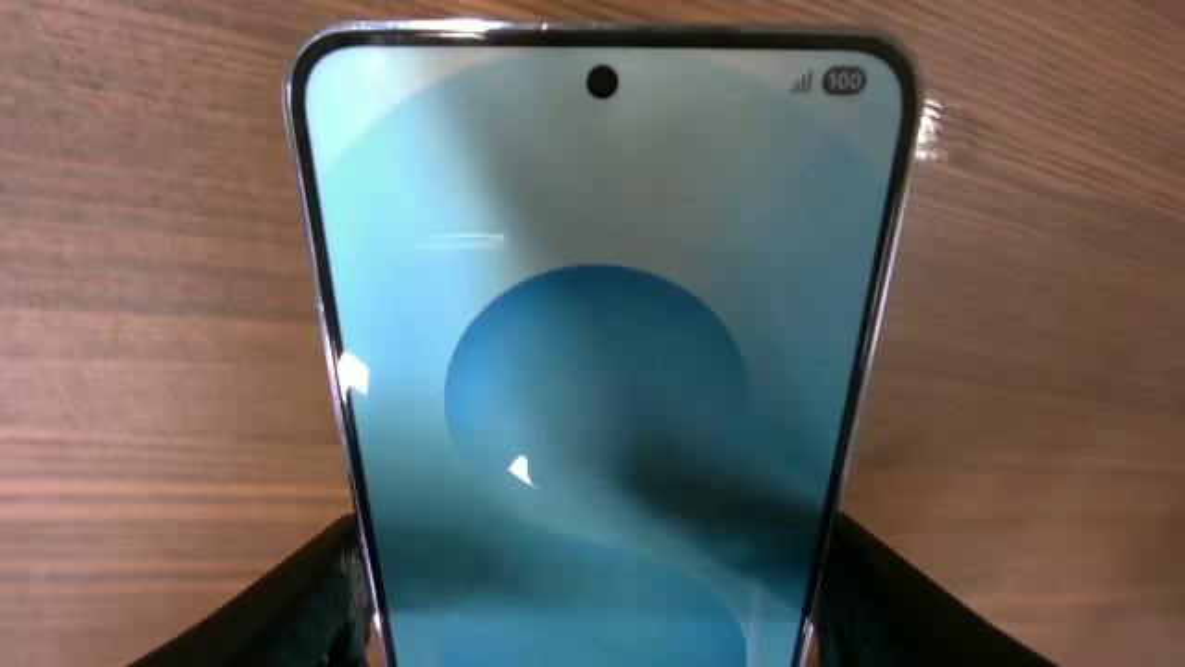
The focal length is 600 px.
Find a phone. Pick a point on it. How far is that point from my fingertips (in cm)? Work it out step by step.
Where the fingertips would meet: pixel (587, 547), depth ≈ 9.5 cm
Phone: pixel (606, 195), depth ≈ 7.0 cm
Forward = object depth − fingertip depth = 7.0 − 9.5 = -2.5 cm
Right of the fingertips ≈ 0.2 cm
Down from the fingertips ≈ -5.0 cm
Straight-line distance = √(forward² + right² + down²) = √((-2.5)² + 0.2² + (-5.0)²) = 5.6 cm
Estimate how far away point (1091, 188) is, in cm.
21.1
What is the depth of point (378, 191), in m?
0.070
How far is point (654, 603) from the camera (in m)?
0.092
